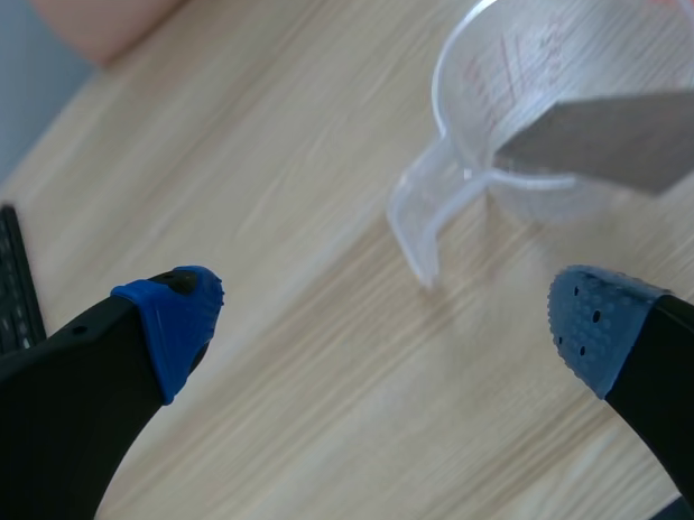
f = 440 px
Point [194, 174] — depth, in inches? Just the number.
14.6

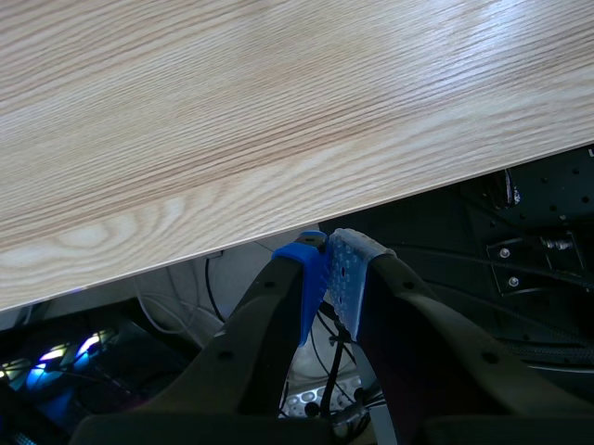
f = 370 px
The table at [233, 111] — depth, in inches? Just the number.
7.9

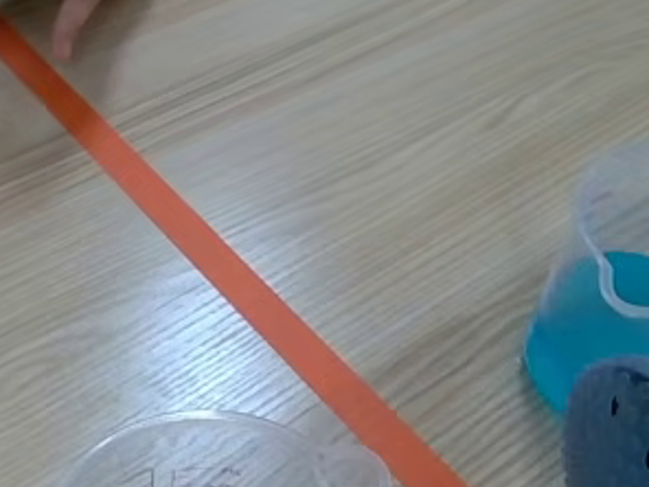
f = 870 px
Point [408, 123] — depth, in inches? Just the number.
18.5

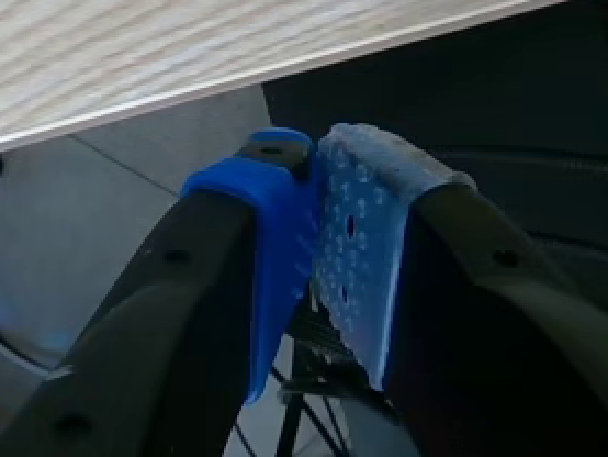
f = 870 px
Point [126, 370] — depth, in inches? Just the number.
2.8

